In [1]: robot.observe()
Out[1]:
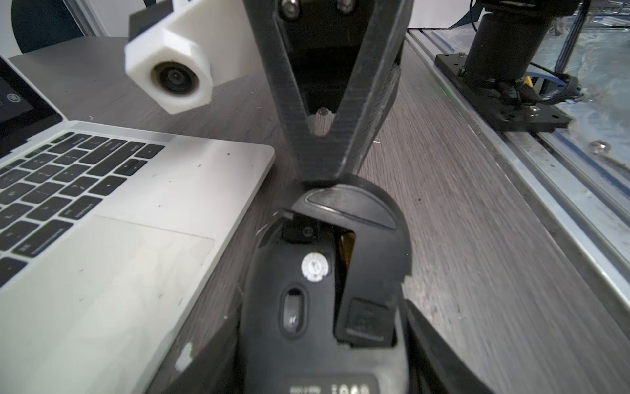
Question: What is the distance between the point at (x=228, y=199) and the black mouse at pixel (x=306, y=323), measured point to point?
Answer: 10.2 cm

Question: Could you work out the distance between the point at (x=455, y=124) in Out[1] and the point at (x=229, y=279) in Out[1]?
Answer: 23.8 cm

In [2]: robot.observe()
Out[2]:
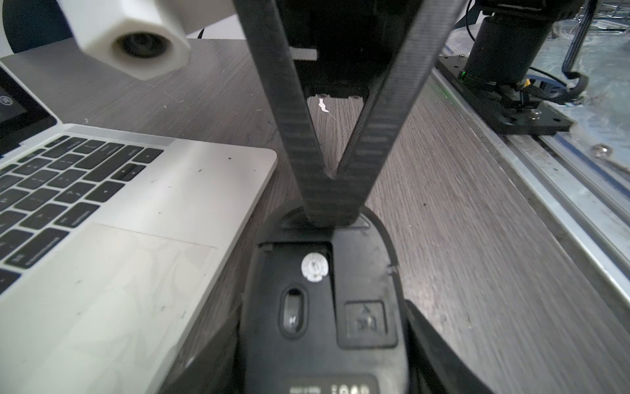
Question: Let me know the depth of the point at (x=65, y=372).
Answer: 8.5 cm

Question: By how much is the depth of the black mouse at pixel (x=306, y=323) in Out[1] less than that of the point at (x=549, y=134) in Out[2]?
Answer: 14.5 cm

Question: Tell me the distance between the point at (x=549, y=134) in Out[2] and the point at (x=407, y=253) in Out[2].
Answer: 21.2 cm

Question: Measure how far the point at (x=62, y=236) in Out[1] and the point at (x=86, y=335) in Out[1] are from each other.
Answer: 6.7 cm

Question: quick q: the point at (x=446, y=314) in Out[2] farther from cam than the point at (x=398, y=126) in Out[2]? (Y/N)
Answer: Y

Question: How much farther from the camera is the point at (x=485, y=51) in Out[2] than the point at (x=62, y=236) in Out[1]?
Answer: 12.3 cm

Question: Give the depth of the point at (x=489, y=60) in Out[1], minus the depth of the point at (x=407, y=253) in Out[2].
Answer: 12.0 cm

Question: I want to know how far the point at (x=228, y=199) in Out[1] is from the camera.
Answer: 14.7 cm

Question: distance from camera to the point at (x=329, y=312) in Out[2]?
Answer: 7.0 cm

